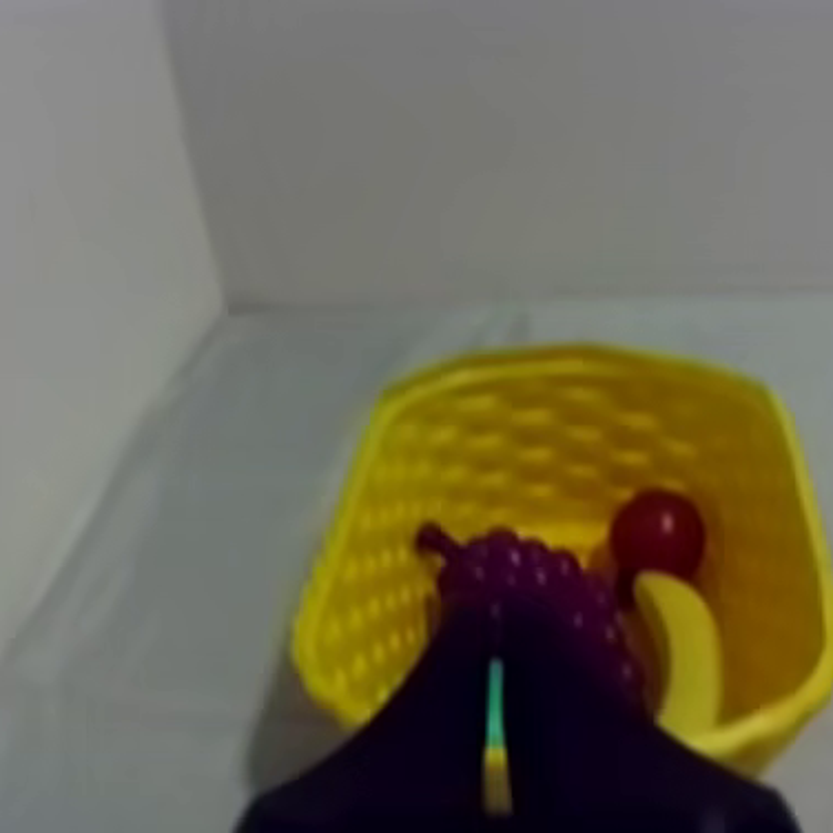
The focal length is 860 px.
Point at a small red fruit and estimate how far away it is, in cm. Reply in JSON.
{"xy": [656, 532], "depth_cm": 42.1}
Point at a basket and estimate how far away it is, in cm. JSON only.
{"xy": [395, 532], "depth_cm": 41.0}
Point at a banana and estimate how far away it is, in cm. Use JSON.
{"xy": [685, 645], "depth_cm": 35.5}
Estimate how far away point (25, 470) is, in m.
0.503
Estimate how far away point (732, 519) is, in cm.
39.8
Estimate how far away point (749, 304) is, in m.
0.689
